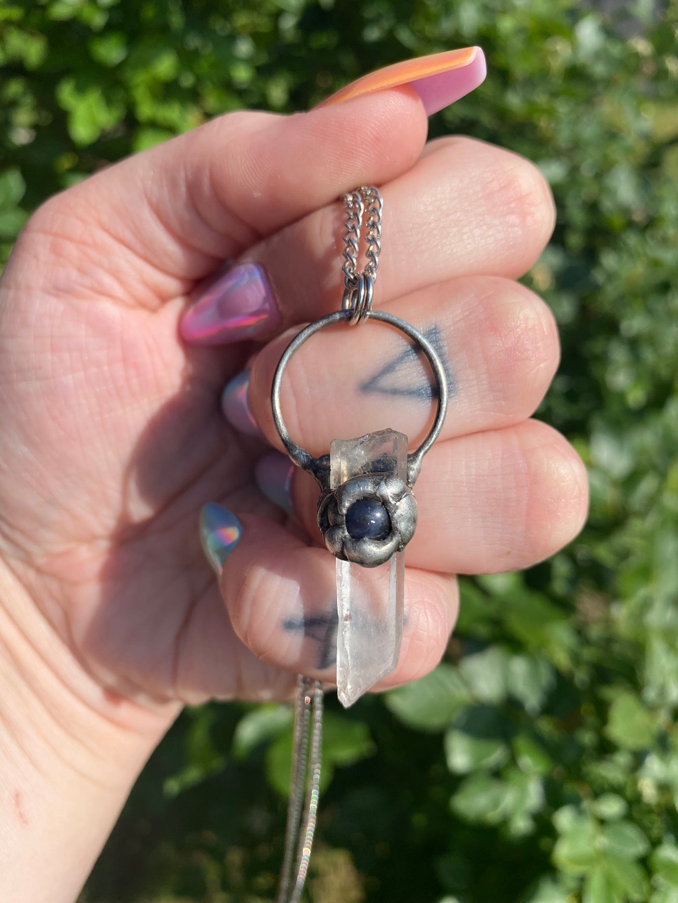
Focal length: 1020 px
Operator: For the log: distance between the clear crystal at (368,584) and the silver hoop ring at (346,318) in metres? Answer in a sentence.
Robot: The vector from the clear crystal at (368,584) to the silver hoop ring at (346,318) has a length of 0.034 m.
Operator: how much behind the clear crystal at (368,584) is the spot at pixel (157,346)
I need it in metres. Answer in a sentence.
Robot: Relative to the clear crystal at (368,584), the spot at pixel (157,346) is further back by 0.029 m.
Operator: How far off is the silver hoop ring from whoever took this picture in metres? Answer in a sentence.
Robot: The silver hoop ring sits 0.131 m from the camera.
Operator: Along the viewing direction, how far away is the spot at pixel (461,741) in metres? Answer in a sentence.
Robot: From the viewpoint of this photo, the spot at pixel (461,741) is 0.145 m away.
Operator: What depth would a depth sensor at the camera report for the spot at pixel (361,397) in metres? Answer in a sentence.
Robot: The camera's distance to the spot at pixel (361,397) comes out to 0.132 m.
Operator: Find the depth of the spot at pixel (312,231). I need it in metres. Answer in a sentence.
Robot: The distance from the camera to the spot at pixel (312,231) is 0.135 m.
